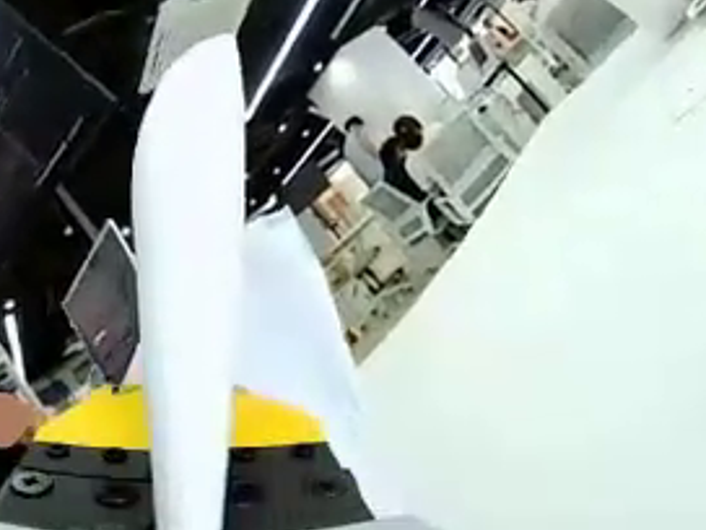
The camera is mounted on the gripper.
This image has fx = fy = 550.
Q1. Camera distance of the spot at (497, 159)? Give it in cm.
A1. 324.2 centimetres

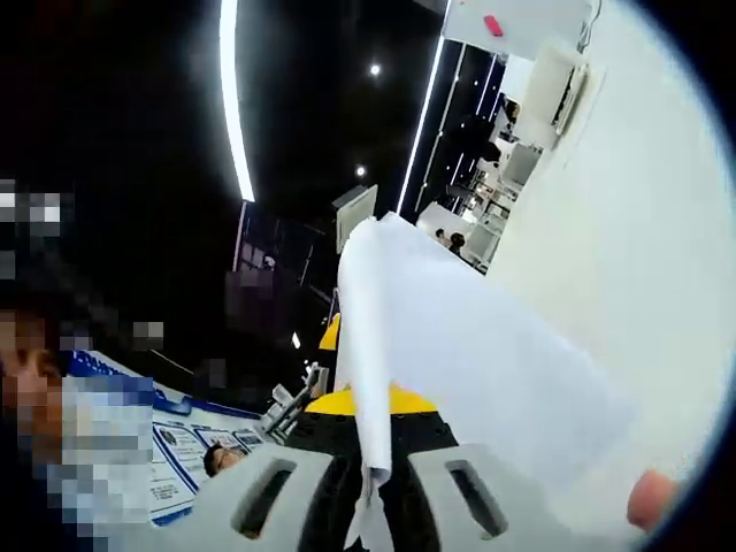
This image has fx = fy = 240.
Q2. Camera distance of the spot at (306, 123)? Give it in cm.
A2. 225.9 centimetres

